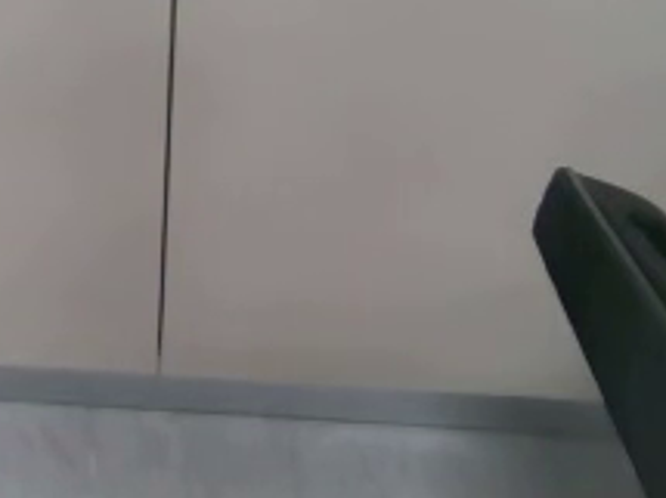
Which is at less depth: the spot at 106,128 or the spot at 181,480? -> the spot at 106,128
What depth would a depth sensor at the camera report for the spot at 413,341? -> ~32.8 in
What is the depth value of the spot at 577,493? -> ~38.0 in
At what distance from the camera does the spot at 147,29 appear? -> ~23.6 in
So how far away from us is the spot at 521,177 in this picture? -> ~28.2 in
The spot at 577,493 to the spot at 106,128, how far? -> ~22.2 in
